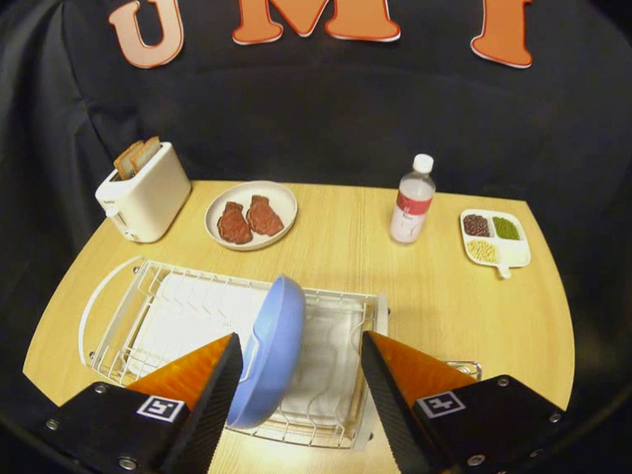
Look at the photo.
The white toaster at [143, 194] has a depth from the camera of 450 millimeters.
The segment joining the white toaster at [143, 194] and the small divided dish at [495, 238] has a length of 697 millimeters.
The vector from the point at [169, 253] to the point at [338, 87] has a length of 524 millimeters.
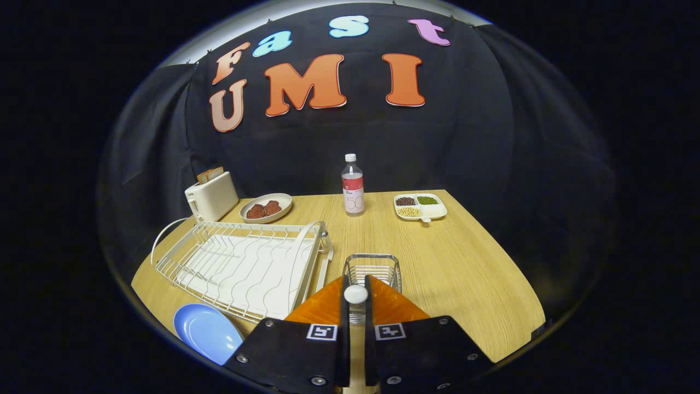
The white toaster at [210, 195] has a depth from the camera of 474 millimeters.
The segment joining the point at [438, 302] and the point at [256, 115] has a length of 912 millimeters.
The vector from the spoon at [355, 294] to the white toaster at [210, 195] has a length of 637 millimeters.
